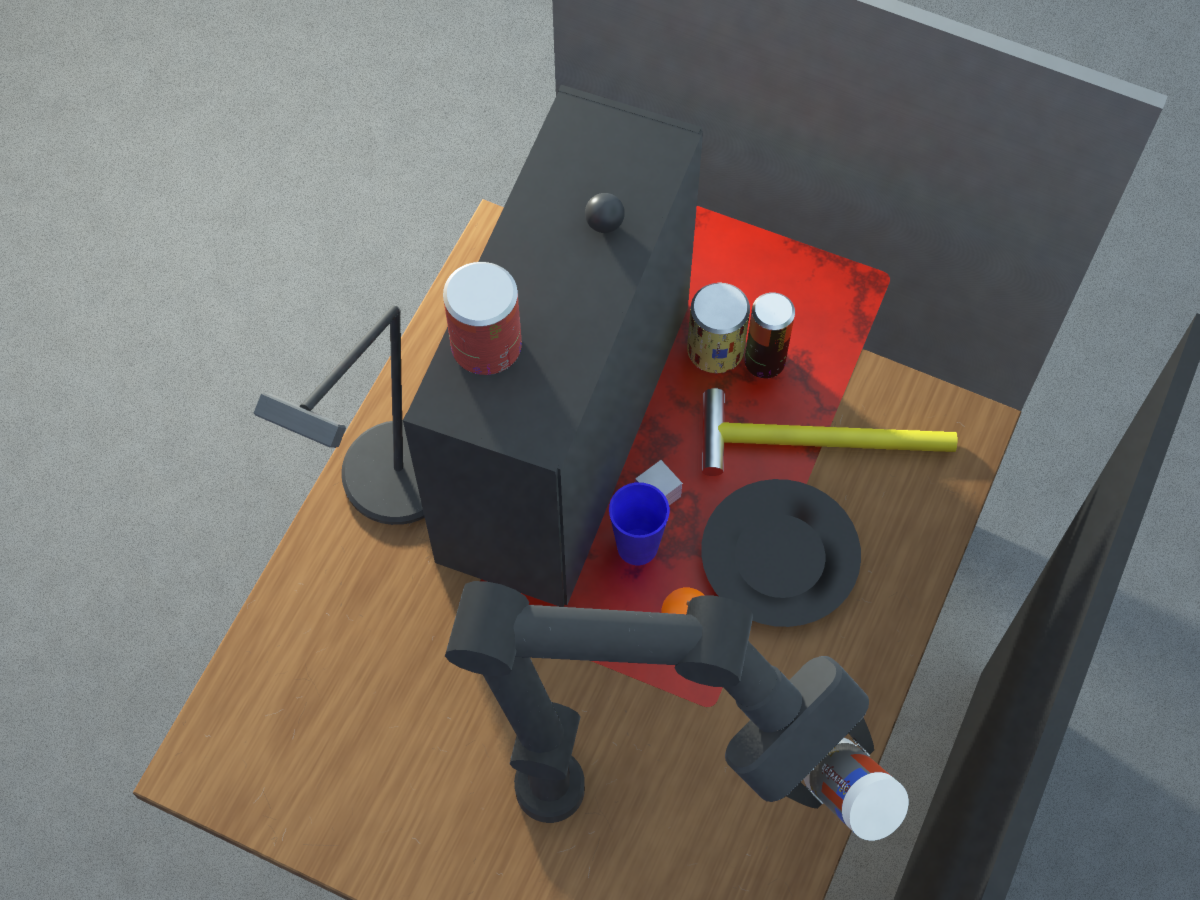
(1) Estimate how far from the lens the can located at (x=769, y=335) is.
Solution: About 7.1 ft from the camera.
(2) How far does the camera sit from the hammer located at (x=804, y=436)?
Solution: I'd say 7.2 ft.
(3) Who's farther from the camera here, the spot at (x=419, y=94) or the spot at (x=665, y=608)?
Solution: Looks like the spot at (x=419, y=94).
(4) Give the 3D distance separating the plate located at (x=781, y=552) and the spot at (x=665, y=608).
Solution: roughly 0.6 ft
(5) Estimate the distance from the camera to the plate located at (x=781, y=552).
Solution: About 7.1 ft.
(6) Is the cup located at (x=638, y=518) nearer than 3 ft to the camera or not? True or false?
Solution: False
